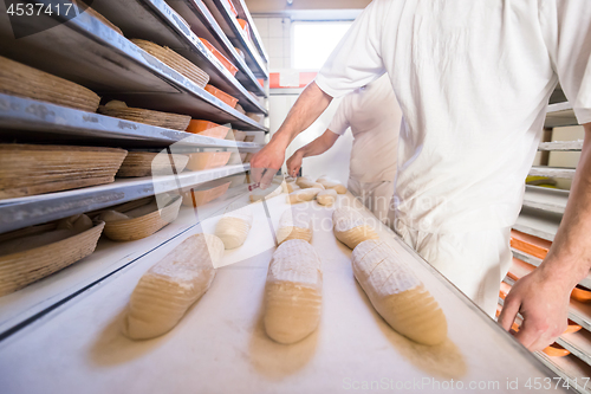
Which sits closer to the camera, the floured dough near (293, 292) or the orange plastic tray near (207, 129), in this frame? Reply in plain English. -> Between the orange plastic tray near (207, 129) and the floured dough near (293, 292), the nearer to the camera turns out to be the floured dough.
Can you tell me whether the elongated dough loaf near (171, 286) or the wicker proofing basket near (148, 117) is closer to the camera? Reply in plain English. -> In the comparison between the elongated dough loaf near (171, 286) and the wicker proofing basket near (148, 117), the closer to the camera is the elongated dough loaf.
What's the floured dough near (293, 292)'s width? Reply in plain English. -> The floured dough near (293, 292) has a width of 0.102 m.
